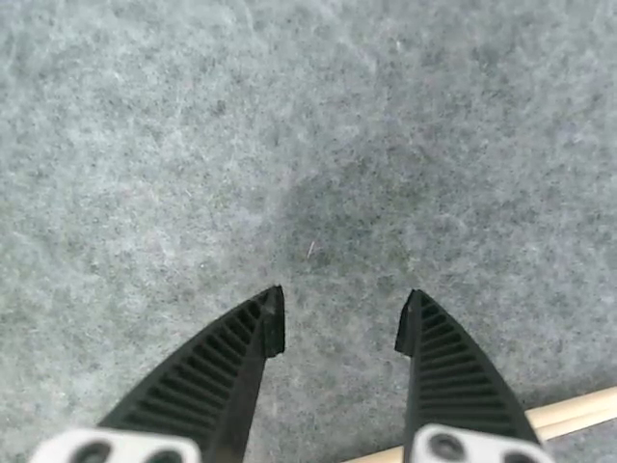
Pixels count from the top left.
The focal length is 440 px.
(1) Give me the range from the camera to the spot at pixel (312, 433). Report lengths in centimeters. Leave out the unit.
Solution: 14.9
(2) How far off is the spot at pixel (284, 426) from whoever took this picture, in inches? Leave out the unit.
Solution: 5.9
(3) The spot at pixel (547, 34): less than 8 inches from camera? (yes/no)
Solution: yes
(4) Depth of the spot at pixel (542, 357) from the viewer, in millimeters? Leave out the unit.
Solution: 147
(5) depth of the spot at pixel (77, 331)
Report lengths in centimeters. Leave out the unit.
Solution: 15.2
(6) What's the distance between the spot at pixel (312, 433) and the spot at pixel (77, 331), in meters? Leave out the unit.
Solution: 0.088
